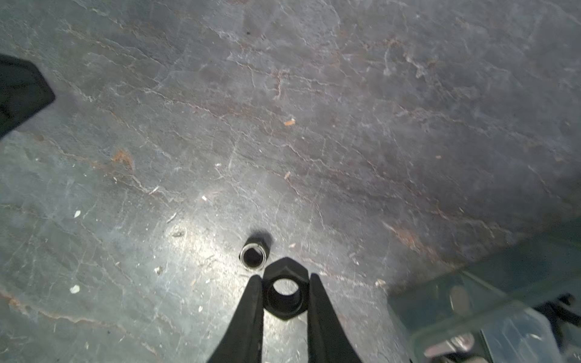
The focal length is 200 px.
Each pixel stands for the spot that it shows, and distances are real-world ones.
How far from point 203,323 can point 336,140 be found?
7.01 inches

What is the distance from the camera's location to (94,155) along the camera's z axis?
16.8 cm

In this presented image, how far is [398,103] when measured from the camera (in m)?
0.162

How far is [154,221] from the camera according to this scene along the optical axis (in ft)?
0.551

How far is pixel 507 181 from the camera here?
6.35 inches

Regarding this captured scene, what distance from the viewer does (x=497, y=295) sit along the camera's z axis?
12.4cm

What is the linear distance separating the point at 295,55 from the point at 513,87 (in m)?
0.173

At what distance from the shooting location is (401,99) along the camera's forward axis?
0.162 meters

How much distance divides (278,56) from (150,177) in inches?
5.48

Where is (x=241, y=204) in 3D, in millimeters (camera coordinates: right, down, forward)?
(-36, 22, 166)

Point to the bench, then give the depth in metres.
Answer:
(346, 125), 0.163 metres

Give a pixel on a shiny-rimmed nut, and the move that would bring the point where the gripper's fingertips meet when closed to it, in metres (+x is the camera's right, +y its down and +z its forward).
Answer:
[252,256], offset (-0.027, 0.008, 0.064)

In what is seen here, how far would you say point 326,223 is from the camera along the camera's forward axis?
0.541 feet

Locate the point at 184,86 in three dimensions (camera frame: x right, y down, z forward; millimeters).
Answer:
(-82, -68, 165)

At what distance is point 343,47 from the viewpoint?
162 millimetres

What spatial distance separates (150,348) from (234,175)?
0.153m
